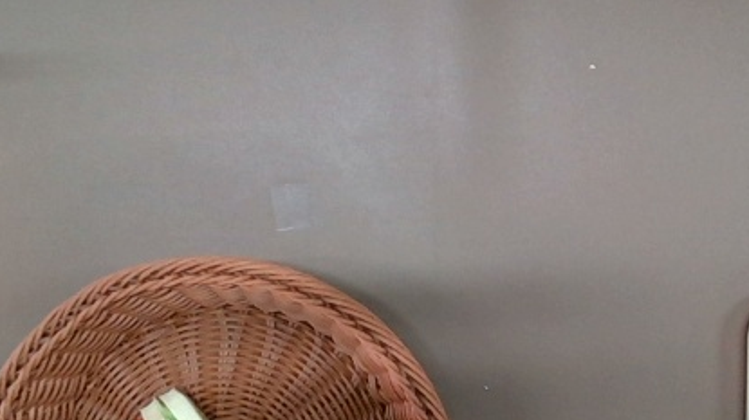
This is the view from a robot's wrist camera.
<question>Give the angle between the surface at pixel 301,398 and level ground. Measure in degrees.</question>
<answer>2</answer>
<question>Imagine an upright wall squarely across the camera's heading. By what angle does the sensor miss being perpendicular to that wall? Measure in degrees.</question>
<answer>1</answer>
